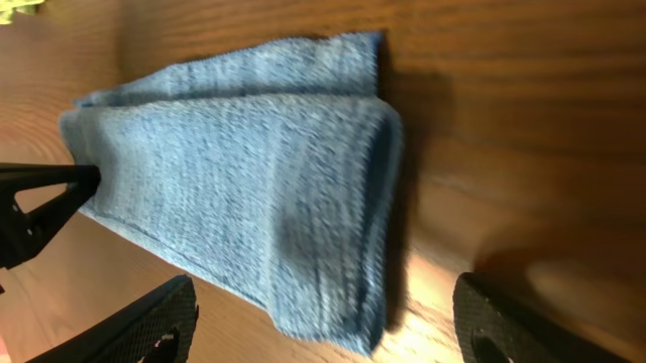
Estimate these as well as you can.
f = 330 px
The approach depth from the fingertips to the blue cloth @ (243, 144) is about 7 cm.
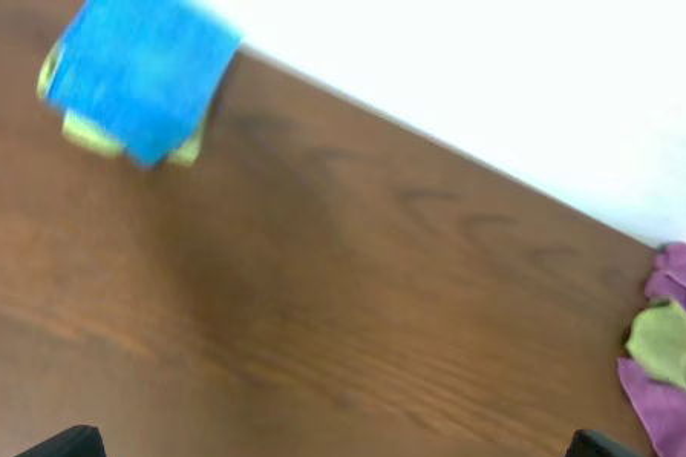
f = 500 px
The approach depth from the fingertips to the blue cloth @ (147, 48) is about 40 cm.
